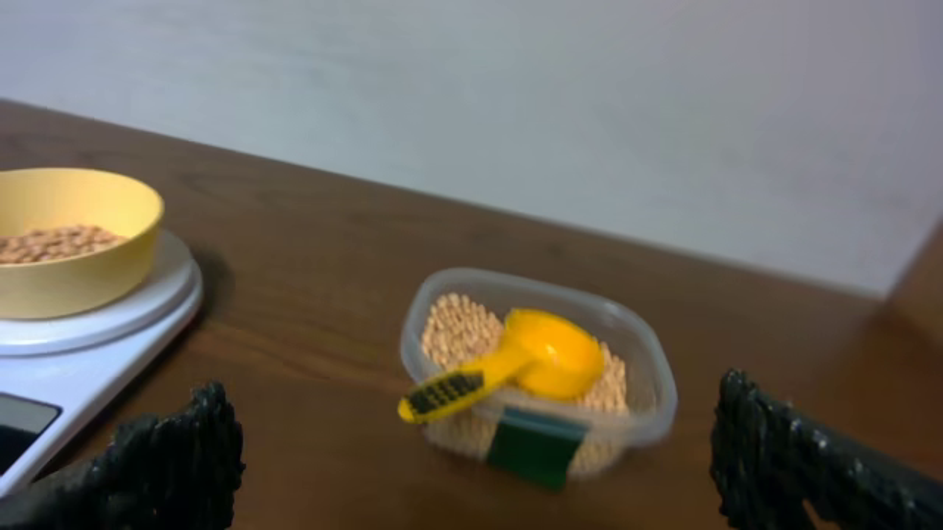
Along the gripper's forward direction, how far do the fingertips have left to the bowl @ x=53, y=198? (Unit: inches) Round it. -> The forward offset of the bowl @ x=53, y=198 from the gripper's fingertips along the gripper's axis is 9 in.
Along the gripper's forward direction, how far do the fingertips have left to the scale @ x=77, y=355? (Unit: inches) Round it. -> The forward offset of the scale @ x=77, y=355 from the gripper's fingertips along the gripper's axis is 6 in.
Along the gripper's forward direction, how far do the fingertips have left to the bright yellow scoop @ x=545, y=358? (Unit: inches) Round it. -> The forward offset of the bright yellow scoop @ x=545, y=358 from the gripper's fingertips along the gripper's axis is 6 in.
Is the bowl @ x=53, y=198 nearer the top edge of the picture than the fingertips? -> Yes.
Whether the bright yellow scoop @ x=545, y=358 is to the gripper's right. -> yes
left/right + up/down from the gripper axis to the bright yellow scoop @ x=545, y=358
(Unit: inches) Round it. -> To line the gripper up with the bright yellow scoop @ x=545, y=358 in its own frame, it should move 2 in to the right and 4 in down.
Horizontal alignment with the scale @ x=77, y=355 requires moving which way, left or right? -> In this image, the scale @ x=77, y=355 sits on the gripper's left.
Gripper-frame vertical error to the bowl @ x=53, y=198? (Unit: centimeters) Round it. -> In the gripper's own frame, the vertical correction needed to align with the bowl @ x=53, y=198 is 2 cm down.
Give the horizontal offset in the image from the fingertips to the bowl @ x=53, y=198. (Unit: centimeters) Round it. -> Taken left-right from the claw, the bowl @ x=53, y=198 is located 28 cm to the left.
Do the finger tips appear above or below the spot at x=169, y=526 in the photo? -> In the photo, the finger tips are above the spot at x=169, y=526.
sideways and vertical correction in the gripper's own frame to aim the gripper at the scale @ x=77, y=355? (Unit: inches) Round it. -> The alignment correction needed for the scale @ x=77, y=355 in the end effector's frame is 9 in to the left and 4 in down.
